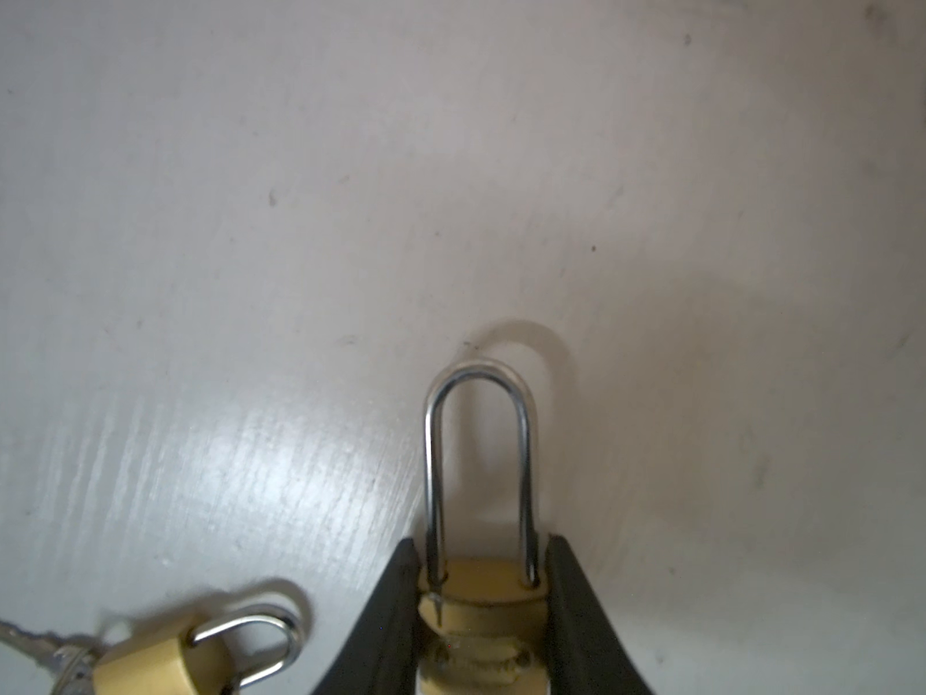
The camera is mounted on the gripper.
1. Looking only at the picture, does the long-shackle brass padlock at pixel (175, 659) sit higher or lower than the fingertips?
Lower
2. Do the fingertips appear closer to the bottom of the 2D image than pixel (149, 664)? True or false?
False
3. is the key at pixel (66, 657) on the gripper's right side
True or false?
False
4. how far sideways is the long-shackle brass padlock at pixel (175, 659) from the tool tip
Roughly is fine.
Left: 0.07 m
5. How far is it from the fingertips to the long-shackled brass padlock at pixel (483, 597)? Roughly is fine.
Around 0.01 m
